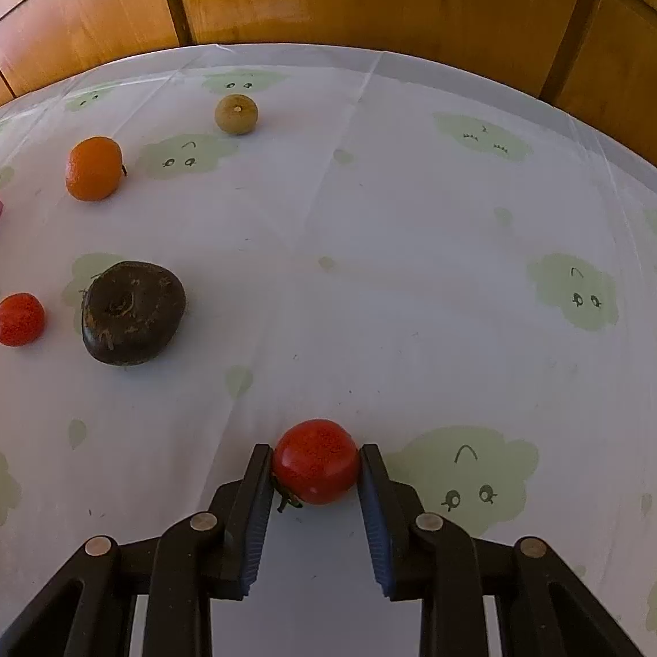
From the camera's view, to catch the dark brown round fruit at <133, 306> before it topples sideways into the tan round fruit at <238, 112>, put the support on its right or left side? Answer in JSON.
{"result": "right"}
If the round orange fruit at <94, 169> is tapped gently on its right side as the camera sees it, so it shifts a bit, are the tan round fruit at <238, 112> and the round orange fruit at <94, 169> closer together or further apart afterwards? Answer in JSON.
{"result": "further apart"}
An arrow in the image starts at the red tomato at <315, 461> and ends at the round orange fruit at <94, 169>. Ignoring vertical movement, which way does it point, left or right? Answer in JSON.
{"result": "left"}
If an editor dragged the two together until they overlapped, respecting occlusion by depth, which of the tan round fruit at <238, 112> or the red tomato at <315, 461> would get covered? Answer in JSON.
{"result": "the tan round fruit"}
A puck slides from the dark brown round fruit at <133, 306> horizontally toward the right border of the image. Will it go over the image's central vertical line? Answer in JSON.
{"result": "yes"}
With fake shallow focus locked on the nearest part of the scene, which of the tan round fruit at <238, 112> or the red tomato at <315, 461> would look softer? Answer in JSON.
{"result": "the tan round fruit"}
